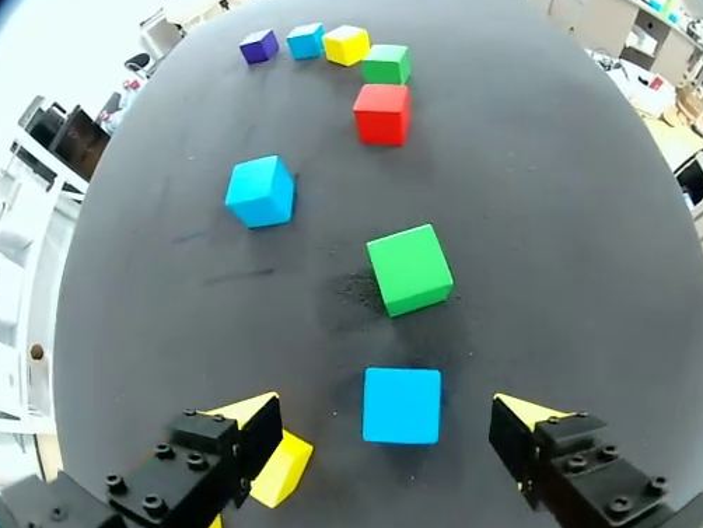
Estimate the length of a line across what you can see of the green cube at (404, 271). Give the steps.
True span ~ 3.1 cm
Edge pixels: (377, 281), (444, 258)
Span in the image = sqrt((444 - 377)**2 + (281 - 258)**2) = 71 px
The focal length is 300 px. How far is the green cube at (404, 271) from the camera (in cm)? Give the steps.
Depth = focal length * true span / span in the image = 300 * 3.1 / 71 = 13.1 cm
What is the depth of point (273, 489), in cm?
10.4
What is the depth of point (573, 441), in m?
0.059
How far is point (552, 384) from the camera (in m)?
0.131
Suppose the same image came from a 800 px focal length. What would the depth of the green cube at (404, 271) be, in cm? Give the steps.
Depth = focal length * true span / span in the image = 800 * 3.1 / 71 = 34.9 cm
